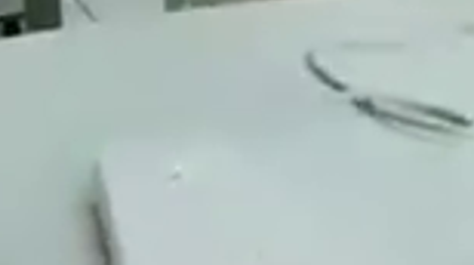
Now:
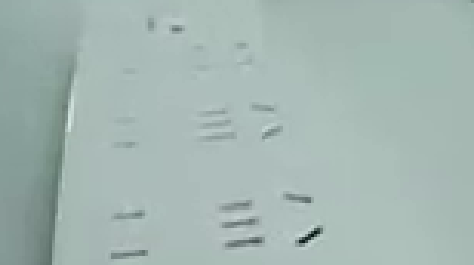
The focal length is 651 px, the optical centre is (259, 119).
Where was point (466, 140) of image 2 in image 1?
[392, 247]
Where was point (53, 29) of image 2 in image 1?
[60, 153]
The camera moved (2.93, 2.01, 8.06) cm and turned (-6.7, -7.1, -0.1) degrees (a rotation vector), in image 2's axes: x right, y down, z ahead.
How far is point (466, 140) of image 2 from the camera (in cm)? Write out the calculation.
Match in image 1: (392, 247)
Lens distortion: too large to triangulate
Depth ≈ 23.0 cm
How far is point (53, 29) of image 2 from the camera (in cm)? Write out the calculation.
Match in image 1: (60, 153)
Lens distortion: too large to triangulate
Depth ≈ 30.6 cm
